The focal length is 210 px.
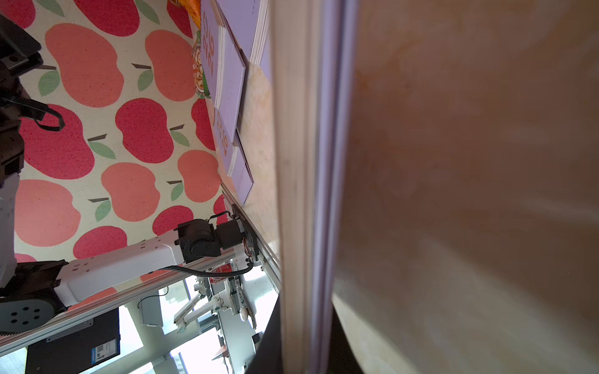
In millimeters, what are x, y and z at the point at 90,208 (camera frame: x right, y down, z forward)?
(-642, 81, 639)

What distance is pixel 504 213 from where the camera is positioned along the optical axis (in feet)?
0.259

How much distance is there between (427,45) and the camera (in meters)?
0.088

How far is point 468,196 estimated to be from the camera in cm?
8.8

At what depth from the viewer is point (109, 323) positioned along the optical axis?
800 millimetres

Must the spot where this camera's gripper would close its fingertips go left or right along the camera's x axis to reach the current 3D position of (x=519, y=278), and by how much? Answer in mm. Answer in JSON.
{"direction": "right", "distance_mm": 83}

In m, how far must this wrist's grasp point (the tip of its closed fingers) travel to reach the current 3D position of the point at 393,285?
0.074

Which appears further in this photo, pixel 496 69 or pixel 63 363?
pixel 63 363

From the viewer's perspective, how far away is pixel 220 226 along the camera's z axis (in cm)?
52.6

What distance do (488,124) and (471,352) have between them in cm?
10.1

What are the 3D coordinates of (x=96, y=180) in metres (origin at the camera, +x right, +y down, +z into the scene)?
(-0.616, 0.001, 0.631)

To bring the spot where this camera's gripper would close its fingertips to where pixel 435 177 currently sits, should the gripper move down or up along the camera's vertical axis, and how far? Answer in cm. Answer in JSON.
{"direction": "up", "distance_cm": 5.2}

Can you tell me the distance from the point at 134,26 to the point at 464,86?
83.4 cm

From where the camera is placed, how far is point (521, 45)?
2.58 inches

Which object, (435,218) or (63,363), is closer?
(435,218)

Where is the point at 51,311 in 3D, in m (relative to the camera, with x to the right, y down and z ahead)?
(-0.402, 0.196, 0.338)

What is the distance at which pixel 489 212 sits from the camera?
0.083 metres

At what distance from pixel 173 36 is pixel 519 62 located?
83.3 centimetres

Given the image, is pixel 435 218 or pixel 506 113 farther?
pixel 435 218

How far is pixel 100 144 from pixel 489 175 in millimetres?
858

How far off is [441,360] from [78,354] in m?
1.156

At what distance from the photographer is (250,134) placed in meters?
0.334

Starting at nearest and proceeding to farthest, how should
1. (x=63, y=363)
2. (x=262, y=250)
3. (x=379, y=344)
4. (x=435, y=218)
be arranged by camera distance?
(x=435, y=218), (x=379, y=344), (x=262, y=250), (x=63, y=363)

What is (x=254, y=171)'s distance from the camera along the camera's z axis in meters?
0.359

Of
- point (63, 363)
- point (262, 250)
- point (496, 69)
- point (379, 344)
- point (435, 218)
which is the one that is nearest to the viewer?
point (496, 69)

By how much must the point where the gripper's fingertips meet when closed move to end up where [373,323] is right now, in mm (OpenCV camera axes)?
(57, 54, 69)

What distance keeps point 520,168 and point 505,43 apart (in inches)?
1.55
